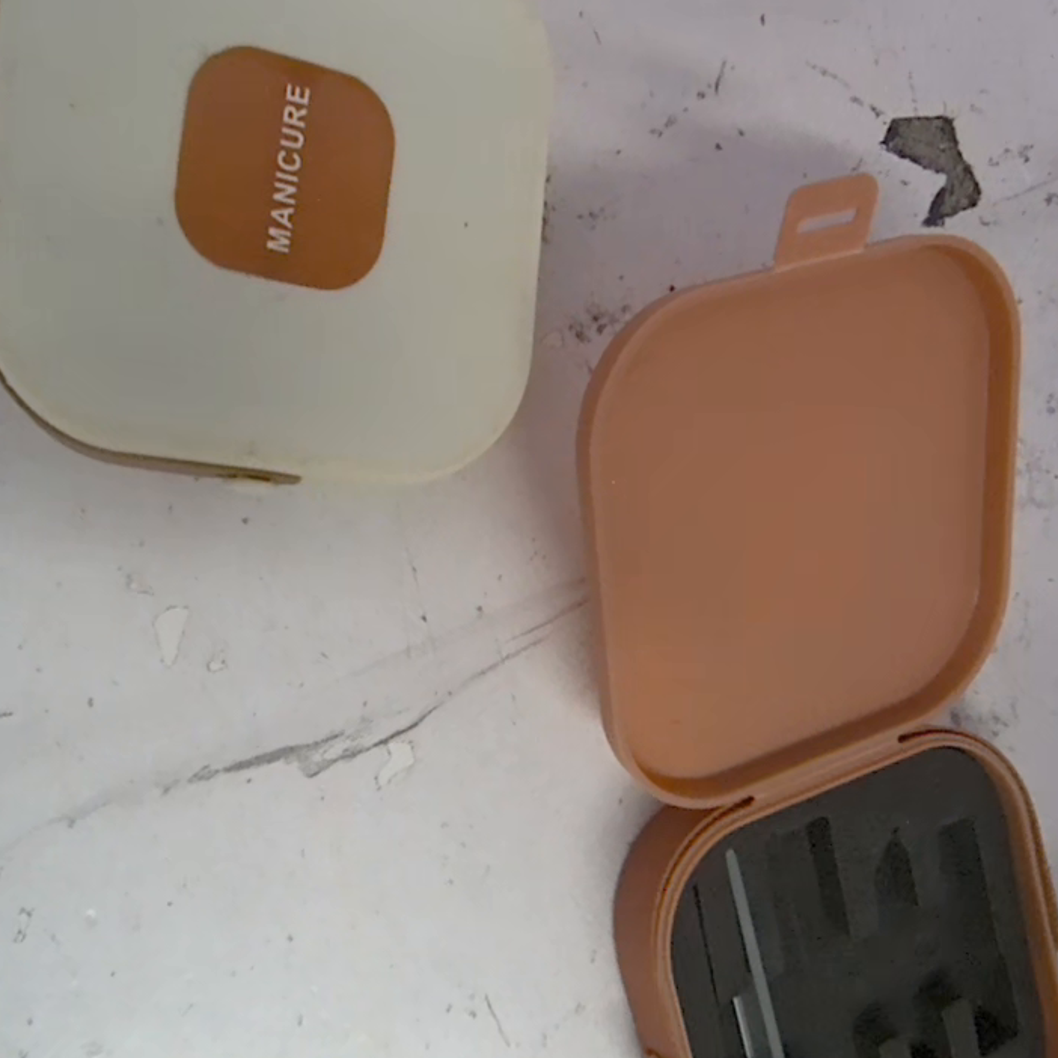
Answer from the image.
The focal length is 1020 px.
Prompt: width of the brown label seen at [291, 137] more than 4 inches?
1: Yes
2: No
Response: 2

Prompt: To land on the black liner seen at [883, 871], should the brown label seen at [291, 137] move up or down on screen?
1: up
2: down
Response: 2

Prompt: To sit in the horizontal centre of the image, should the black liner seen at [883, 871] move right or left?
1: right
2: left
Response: 2

